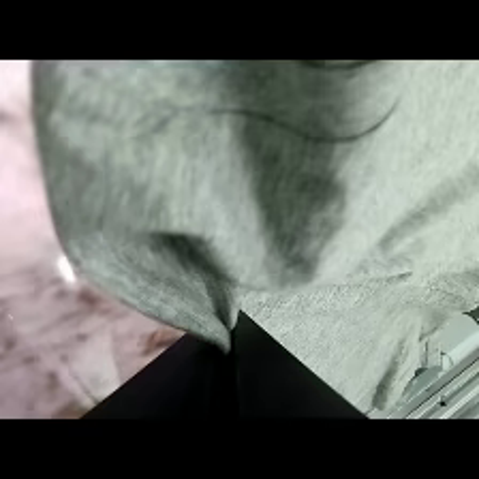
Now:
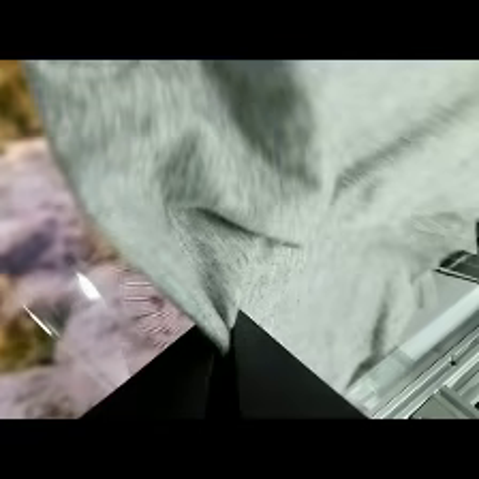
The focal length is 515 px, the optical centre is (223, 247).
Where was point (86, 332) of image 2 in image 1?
moved
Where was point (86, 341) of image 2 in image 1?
moved
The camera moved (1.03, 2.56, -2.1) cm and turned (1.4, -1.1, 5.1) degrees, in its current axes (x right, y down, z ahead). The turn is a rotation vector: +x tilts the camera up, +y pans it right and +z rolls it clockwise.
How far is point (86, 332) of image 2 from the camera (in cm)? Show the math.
Same point in image 1: it moved, so can't triangulate
Depth by eye ~ 18.1 cm
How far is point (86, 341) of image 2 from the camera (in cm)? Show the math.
Same point in image 1: it moved, so can't triangulate
Depth by eye ~ 18.4 cm
